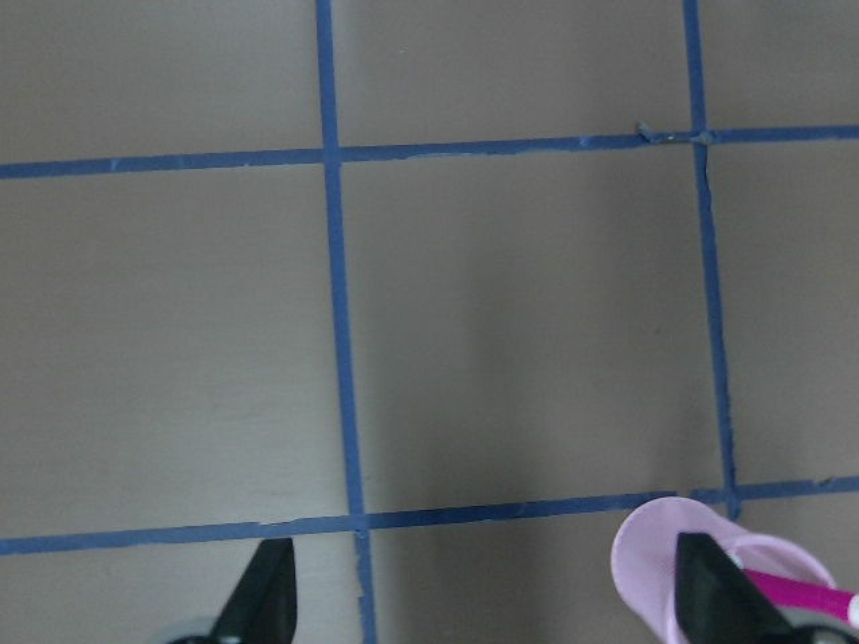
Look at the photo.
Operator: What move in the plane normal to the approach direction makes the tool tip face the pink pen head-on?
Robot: right by 166 millimeters; down by 96 millimeters
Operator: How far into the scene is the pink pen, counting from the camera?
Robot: 313 millimeters
